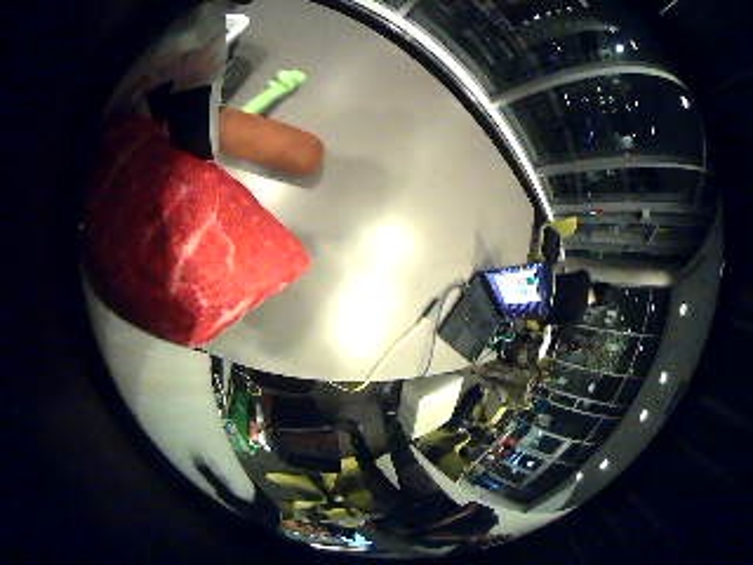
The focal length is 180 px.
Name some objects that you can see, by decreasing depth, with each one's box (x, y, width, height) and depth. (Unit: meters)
laptop: [438, 264, 115, 99], 0.644 m
brown sausage toy: [219, 108, 106, 69], 0.190 m

